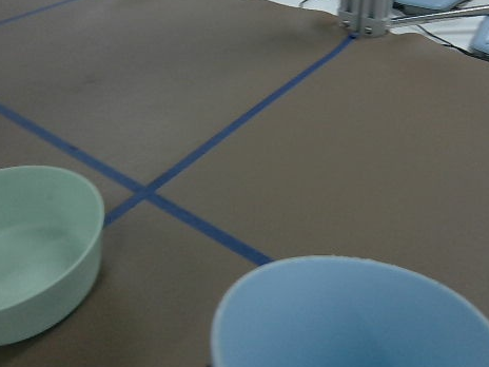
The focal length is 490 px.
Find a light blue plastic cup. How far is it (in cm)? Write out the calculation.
Pixel: (319, 314)
Edges: (215, 314), (482, 314)
Span in pixels = 482 - 215 = 267 px
Actual span ≈ 9.2 cm
Distance = focal length * actual span / span in pixels = 490 * 9.2 / 267 = 16.9 cm
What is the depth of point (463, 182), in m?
0.406
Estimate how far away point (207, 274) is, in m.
0.322
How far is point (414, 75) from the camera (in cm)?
55.9
